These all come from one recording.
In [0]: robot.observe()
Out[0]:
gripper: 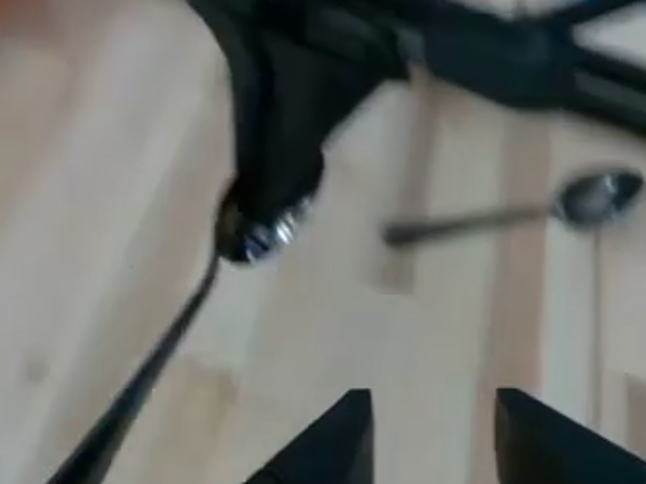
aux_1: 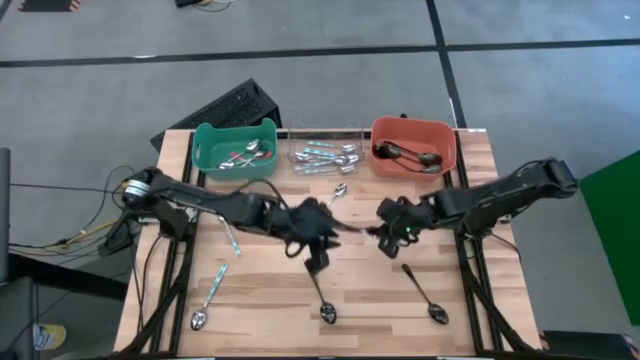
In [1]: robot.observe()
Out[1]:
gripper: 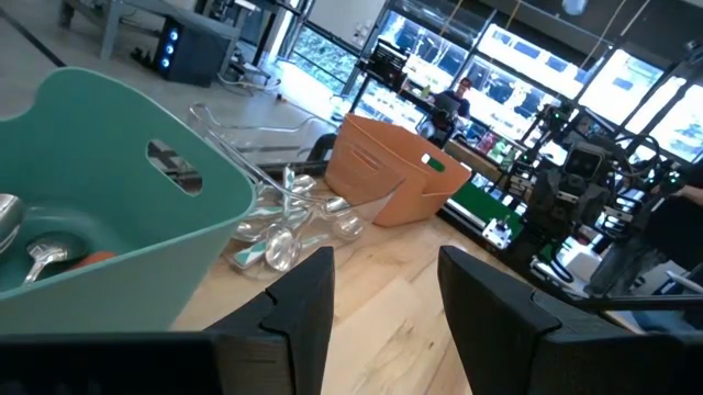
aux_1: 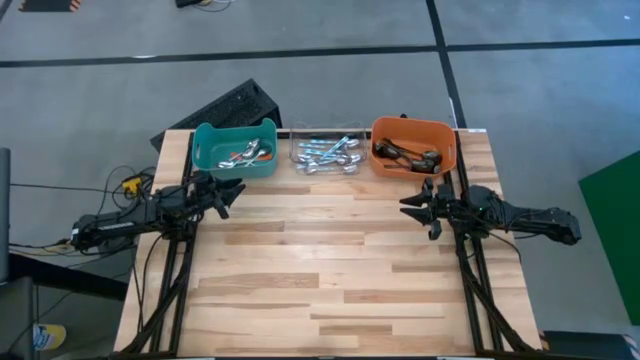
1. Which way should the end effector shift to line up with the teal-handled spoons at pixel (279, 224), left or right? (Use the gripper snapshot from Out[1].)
left
